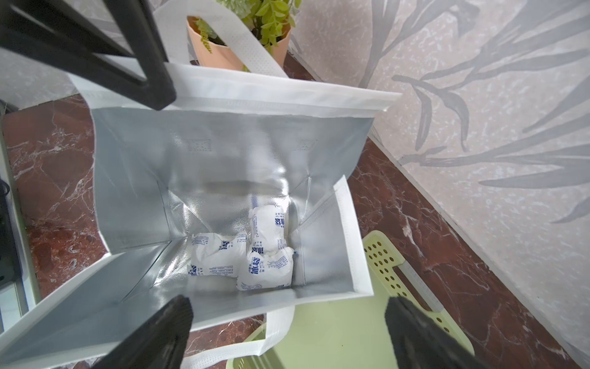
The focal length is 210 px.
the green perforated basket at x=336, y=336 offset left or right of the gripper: 0.081 metres to the right
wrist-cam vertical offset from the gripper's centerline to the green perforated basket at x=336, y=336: 0.283 metres down
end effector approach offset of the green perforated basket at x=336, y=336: 0.147 metres
